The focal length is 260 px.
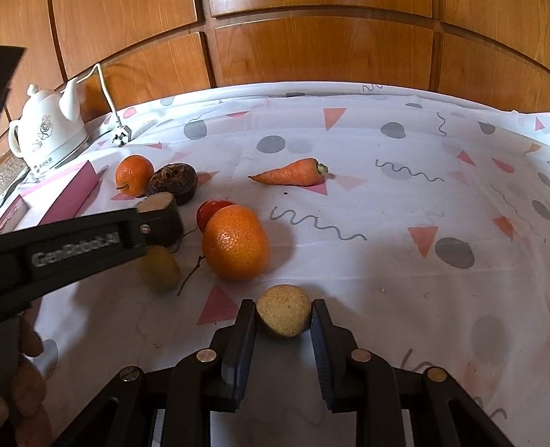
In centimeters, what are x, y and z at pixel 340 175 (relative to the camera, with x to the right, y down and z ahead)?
(5.6, -4.1, 21.2)

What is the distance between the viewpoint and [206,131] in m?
0.285

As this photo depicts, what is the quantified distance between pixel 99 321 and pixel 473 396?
206mm

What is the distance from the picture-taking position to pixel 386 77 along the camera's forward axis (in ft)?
1.136

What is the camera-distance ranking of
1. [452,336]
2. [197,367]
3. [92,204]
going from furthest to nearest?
[92,204] > [452,336] > [197,367]

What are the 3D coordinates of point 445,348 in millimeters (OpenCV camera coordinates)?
(83, 60, 94)

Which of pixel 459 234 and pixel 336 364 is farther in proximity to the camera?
pixel 459 234

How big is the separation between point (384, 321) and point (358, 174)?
0.445 feet

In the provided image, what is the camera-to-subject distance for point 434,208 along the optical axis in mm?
169

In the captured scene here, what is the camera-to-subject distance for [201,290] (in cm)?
13.7

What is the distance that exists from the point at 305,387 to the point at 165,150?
0.930ft

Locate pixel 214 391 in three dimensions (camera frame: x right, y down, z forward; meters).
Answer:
(-0.019, 0.050, 0.063)

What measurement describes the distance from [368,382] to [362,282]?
7.4 centimetres

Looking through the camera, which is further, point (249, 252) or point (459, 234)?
point (459, 234)

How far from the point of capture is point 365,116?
25.5 cm

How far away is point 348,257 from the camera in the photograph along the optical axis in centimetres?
14.5

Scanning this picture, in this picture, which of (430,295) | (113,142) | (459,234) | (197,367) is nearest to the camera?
(197,367)

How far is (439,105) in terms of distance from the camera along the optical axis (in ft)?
1.051

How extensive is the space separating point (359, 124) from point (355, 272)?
0.191m

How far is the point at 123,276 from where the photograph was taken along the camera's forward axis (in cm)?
14.7

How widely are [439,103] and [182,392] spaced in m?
0.470

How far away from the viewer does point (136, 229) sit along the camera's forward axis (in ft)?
0.258

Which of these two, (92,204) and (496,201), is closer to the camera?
(496,201)
